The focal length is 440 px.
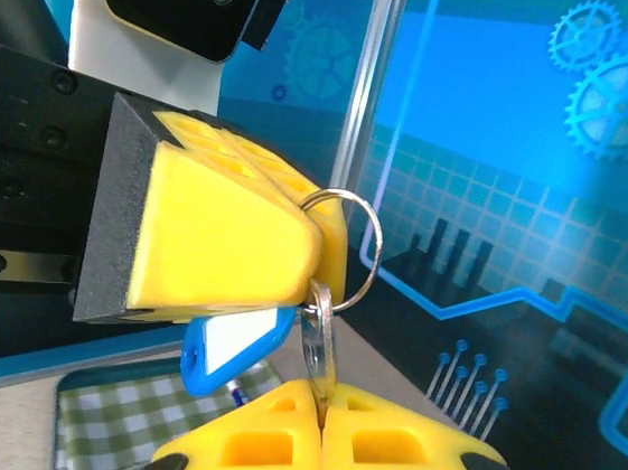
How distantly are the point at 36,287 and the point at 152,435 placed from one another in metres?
0.507

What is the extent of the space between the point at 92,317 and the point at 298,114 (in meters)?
0.703

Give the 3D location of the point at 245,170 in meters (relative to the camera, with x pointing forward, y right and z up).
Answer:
(0.099, -0.015, 0.014)

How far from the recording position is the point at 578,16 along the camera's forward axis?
0.542 meters

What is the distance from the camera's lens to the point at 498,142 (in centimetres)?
63.4

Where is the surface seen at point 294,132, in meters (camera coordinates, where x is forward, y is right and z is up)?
(0.777, -0.033, 0.180)

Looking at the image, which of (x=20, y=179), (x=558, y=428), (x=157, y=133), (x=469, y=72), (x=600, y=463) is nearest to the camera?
(x=157, y=133)

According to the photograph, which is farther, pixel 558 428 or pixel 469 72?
pixel 469 72

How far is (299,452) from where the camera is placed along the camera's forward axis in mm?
64

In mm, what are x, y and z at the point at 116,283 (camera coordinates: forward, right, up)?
(92, -41, -10)

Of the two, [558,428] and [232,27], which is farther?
[558,428]

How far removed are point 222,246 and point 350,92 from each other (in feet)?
2.545

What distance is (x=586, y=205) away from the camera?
545 millimetres

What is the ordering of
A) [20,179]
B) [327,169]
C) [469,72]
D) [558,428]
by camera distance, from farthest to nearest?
[327,169], [469,72], [558,428], [20,179]

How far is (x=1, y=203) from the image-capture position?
115 mm

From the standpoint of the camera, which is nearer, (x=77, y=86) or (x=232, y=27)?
(x=77, y=86)

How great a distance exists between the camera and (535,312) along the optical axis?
0.599 m

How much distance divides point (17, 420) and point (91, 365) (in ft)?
0.439

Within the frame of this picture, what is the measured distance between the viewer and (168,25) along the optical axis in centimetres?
13.6

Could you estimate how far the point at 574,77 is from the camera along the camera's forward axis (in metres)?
0.549

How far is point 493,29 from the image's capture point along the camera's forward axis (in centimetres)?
63.2

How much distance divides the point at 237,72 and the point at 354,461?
2.237ft

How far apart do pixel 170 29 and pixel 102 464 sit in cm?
53.3
